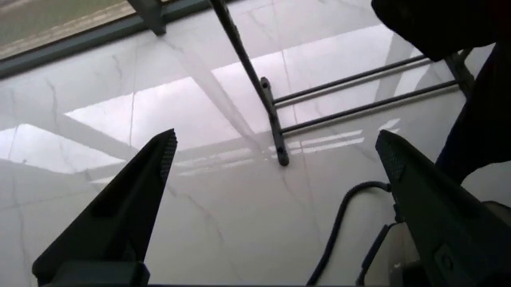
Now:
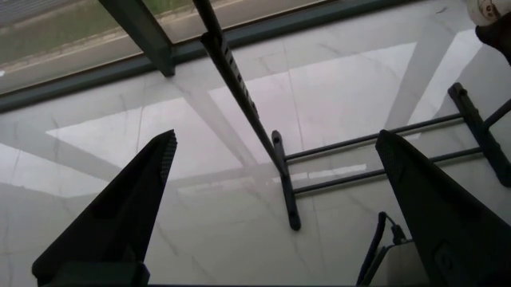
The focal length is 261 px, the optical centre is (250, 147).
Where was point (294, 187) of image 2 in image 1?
[282, 127]
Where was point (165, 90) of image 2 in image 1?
[157, 48]
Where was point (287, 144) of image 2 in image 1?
[275, 89]
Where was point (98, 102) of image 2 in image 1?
[93, 64]
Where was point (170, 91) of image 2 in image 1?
[162, 49]
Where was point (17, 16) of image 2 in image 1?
out of view
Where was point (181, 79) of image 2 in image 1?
[172, 37]
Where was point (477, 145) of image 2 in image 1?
[452, 78]
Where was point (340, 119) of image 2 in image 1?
[325, 63]
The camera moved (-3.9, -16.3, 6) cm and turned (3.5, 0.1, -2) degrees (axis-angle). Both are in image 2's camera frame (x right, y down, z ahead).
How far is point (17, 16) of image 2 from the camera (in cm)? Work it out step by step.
In image 1: out of view, so can't triangulate
Depth ≈ 114.3 cm
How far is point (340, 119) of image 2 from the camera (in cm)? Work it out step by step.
In image 1: (325, 63)
Lens distortion: small
With the camera's turn undone = (325, 63) rotated by (-3.5, -0.1, 2) degrees = (326, 83)
Parallax in y = 83 − 119 = -36 px
Pixels from centre = 83 − 147 = -64 px
Depth = (focal length × move down − pixels from centre × move ahead) ÷ parallax = (261 × (-16.3) − (-64) × 6) ÷ (-36) = (-4254.3 − (-384)) ÷ (-36) = -3870.3 ÷ (-36) = 107.5 cm
